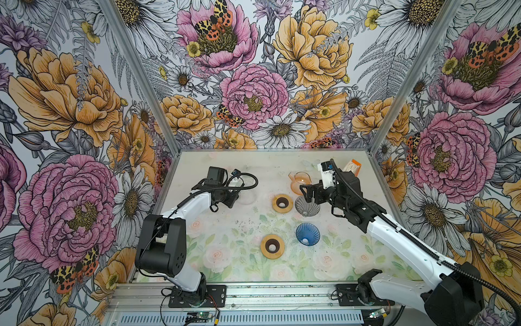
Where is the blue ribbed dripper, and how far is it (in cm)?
(308, 235), 87.0 cm
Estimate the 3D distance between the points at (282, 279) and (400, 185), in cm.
73.7
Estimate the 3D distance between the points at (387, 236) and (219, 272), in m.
0.617
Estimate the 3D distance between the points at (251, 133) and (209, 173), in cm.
51.2
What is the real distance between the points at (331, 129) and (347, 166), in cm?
26.6
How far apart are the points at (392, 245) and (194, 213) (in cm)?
51.6
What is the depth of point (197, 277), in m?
0.642
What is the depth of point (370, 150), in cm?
126.3
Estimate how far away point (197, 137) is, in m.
1.208
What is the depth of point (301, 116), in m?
1.104
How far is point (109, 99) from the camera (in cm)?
74.6
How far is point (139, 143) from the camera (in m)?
0.920
